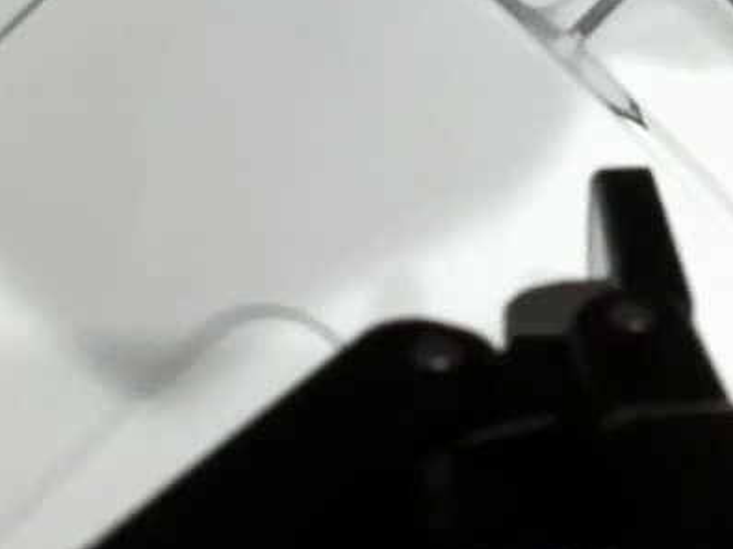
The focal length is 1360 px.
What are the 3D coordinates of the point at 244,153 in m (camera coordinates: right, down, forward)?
(-0.027, -0.028, 0.310)

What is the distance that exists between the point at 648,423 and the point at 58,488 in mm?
261

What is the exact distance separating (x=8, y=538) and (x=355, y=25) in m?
0.155

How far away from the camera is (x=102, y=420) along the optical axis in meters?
0.336

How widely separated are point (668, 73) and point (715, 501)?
0.672 ft

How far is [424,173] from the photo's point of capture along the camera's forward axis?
299mm

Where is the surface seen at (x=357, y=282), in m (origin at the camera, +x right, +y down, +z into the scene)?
(-0.002, 0.002, 0.309)

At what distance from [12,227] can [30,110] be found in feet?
0.093

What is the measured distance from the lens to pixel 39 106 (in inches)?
12.79

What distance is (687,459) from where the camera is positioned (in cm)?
9.8

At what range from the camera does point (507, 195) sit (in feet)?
0.970

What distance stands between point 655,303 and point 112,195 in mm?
214

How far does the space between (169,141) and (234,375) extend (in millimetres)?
56

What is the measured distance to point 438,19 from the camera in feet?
0.956

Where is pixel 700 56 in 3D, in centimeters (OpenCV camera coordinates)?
(7.2, -4.7, 28.5)

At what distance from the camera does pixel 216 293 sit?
319mm

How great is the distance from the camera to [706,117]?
28.6cm

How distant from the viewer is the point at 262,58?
0.304 meters
